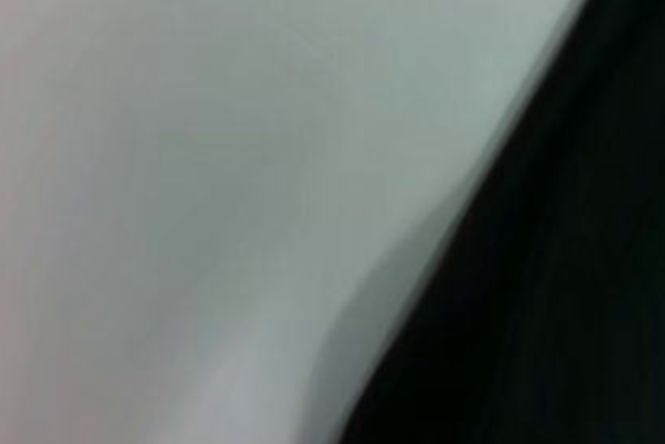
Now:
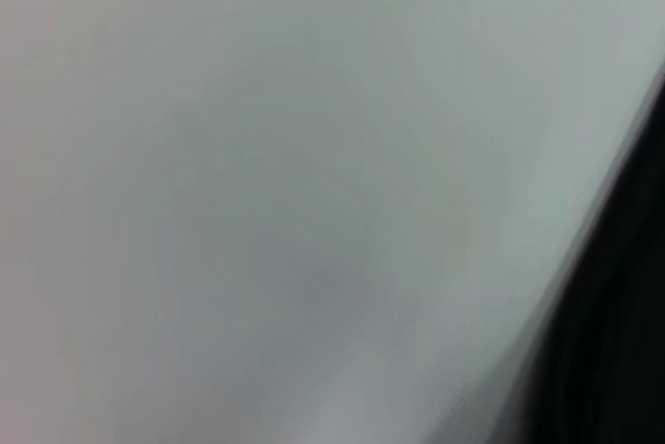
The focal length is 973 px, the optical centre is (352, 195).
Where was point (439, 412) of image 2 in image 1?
[384, 226]
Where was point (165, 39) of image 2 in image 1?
out of view
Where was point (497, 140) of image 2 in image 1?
out of view
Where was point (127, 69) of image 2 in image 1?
out of view
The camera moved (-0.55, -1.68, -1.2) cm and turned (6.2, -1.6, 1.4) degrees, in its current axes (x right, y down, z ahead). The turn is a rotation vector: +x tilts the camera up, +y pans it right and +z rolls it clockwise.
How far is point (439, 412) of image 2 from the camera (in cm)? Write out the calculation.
In image 1: (384, 226)
Lens distortion: small
Without the rotation = (384, 226) rotated by (-6.2, 1.6, -1.4) degrees = (414, 331)
Parallax in y = 331 - 412 = -81 px
Pixels from centre = 331 - 195 = 136 px
Depth = (focal length * move down - pixels from centre * move ahead) / parallax = (973 * (-1.68) - 136 * (-1.2)) / (-81) = (-1634.64 - (-163.2)) / (-81) = -1471.44 / (-81) = 18.2 cm
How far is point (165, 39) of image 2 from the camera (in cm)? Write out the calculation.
In image 1: out of view, so can't triangulate
Depth by eye ~ 12.9 cm
